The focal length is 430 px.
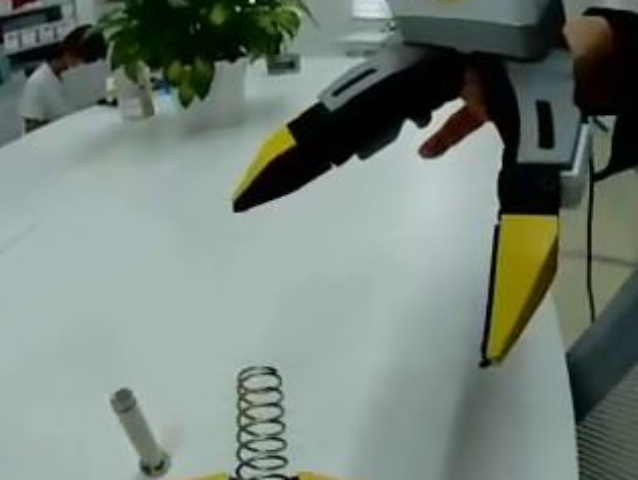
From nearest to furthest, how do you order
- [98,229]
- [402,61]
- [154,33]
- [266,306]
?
[402,61] → [266,306] → [98,229] → [154,33]

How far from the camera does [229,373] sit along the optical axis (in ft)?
0.83

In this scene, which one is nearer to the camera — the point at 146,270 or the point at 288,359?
the point at 288,359

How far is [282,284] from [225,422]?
13.5 cm

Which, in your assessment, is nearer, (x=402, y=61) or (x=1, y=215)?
(x=402, y=61)

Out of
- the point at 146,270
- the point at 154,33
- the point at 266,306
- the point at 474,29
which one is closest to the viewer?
the point at 474,29

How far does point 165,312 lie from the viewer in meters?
0.31

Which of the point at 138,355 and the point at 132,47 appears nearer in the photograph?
the point at 138,355

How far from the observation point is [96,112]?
3.717ft

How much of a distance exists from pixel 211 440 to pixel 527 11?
256 millimetres

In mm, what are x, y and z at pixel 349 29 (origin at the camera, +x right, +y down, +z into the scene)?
(410, -2506, 4668)

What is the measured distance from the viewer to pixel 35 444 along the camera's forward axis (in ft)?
0.64

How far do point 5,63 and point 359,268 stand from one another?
4463 millimetres

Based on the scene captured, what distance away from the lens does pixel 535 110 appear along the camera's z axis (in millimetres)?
150

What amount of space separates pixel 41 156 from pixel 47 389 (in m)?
0.72

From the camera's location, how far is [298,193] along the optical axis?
49.1 centimetres

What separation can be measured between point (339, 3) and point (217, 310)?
17.042ft

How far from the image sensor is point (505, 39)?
15.7 centimetres

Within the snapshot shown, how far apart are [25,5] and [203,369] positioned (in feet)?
21.41

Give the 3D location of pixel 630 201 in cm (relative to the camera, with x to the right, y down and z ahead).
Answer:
(209.3, -30.6, 230.5)

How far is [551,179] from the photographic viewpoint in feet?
0.44

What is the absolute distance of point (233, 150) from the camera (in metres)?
0.65

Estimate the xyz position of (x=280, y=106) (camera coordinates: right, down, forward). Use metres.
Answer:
(-0.080, -0.296, 0.913)
